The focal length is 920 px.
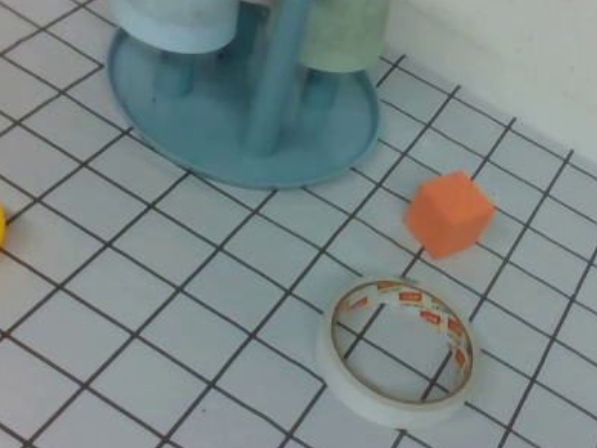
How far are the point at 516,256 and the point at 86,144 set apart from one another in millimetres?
284

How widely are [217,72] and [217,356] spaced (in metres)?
0.227

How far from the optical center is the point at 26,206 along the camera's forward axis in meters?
0.530

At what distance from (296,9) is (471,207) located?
16.2cm

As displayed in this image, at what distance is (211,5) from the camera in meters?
0.547

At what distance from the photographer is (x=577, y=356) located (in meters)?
0.565

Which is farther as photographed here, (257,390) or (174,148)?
(174,148)

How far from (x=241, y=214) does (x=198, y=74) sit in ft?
0.394

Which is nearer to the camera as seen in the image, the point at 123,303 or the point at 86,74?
the point at 123,303

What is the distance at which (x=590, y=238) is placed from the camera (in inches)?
25.23

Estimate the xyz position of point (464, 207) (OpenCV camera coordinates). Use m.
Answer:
(0.103, -0.010, 0.572)

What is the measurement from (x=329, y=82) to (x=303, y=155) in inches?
2.29

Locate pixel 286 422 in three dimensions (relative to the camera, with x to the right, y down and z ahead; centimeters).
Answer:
(-0.6, 10.4, 47.9)

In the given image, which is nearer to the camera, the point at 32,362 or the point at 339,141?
the point at 32,362

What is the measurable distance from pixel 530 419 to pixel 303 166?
214mm

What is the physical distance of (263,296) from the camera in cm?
53.0

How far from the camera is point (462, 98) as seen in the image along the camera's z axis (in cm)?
70.4

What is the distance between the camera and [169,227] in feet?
1.790

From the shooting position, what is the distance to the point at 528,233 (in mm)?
627

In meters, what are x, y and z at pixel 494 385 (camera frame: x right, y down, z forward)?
(0.114, 0.094, 0.532)

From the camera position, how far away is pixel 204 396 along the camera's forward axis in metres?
0.477
